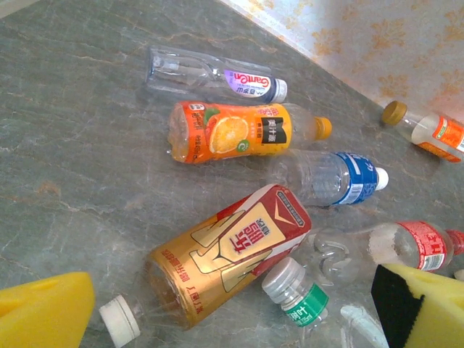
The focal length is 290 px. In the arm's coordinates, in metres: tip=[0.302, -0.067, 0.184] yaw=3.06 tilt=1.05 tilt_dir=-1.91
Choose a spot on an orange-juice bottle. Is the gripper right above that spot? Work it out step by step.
Orange-juice bottle: pixel (206, 132)
Where the gripper would land: (148, 319)
Offset right in the image ≈ 0.023 m
Offset up in the image ≈ 0.157 m
Image right, in the arm's axes = (cos(yaw), sin(yaw)) = (cos(3.06), sin(3.06)) = (-0.997, 0.082)
Image up, in the arm's axes = (-sin(yaw), cos(yaw)) = (-0.082, -0.997)
Move = offset right * image right + offset up * image up = 0.023 * (-0.997, 0.082) + 0.157 * (-0.082, -0.997) = (-0.036, -0.155) m
Target = tip + move = (0.302, -0.067) + (-0.036, -0.155) = (0.266, -0.222) m
Length of the move = sqrt((-0.036)^2 + (-0.155)^2) = 0.159 m
Lined up (within 0.02 m)? 0.159 >= 0.02, so no
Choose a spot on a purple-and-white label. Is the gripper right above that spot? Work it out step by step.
Purple-and-white label: pixel (247, 85)
Where the gripper would land: (148, 319)
Offset right in the image ≈ 0.074 m
Offset up in the image ≈ 0.253 m
Image right, in the arm's axes = (cos(yaw), sin(yaw)) = (cos(3.06), sin(3.06)) = (-0.997, 0.082)
Image up, in the arm's axes = (-sin(yaw), cos(yaw)) = (-0.082, -0.997)
Move = offset right * image right + offset up * image up = 0.074 * (-0.997, 0.082) + 0.253 * (-0.082, -0.997) = (-0.095, -0.246) m
Target = tip + move = (0.302, -0.067) + (-0.095, -0.246) = (0.207, -0.313) m
Length of the move = sqrt((-0.095)^2 + (-0.246)^2) = 0.264 m
Lined up (within 0.02 m)? 0.264 >= 0.02, so no
